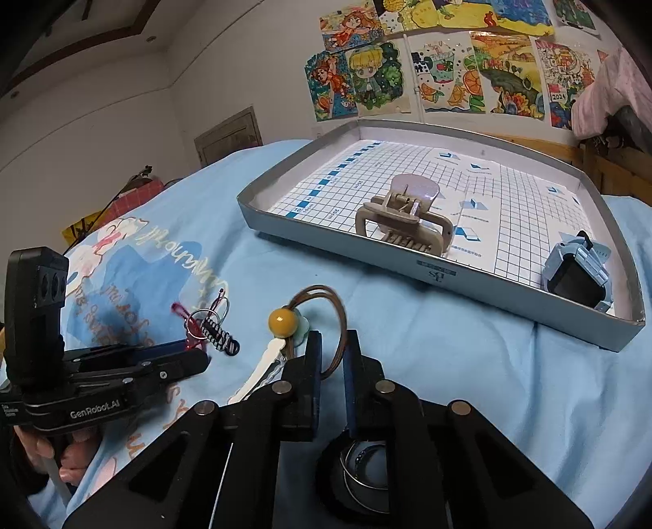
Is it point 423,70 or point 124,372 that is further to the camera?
point 423,70

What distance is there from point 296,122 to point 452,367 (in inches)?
54.86

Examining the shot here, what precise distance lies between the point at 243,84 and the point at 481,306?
1.726 metres

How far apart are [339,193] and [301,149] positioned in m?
0.087

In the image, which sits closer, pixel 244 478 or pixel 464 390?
pixel 244 478

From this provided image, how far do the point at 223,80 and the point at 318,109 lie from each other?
0.879 meters

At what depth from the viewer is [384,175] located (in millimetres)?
243

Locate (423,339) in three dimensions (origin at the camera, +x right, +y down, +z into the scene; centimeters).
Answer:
(5.2, 3.6, 12.8)

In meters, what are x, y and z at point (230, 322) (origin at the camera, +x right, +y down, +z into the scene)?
(-0.069, 0.034, 0.165)

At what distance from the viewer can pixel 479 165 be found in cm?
24.2

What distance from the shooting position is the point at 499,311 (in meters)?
0.125

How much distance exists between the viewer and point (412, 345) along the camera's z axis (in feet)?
0.417

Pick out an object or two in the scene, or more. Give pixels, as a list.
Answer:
- red bracelet (183,313)

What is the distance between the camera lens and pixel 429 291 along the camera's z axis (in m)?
0.151

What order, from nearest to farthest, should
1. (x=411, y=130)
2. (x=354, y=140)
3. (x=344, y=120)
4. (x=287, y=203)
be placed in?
(x=287, y=203), (x=411, y=130), (x=354, y=140), (x=344, y=120)

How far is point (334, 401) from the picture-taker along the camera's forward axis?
0.112 meters

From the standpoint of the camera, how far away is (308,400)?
7.4cm

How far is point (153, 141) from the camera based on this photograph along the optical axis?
1652 mm
